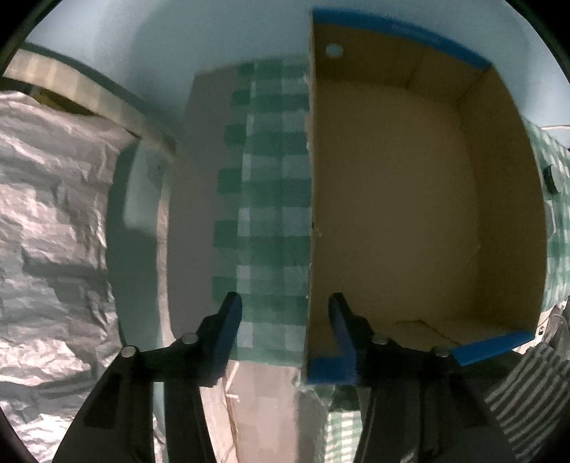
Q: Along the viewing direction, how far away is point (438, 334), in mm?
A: Roughly 166 millimetres from the viewpoint.
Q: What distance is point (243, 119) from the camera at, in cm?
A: 23.0 centimetres.
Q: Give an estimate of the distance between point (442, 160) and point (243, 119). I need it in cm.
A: Estimated: 24.5 centimetres.
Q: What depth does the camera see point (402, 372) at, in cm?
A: 5.8 centimetres or so.
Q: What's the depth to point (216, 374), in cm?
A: I'd say 7.0 centimetres.
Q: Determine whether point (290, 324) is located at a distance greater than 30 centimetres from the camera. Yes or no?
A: no
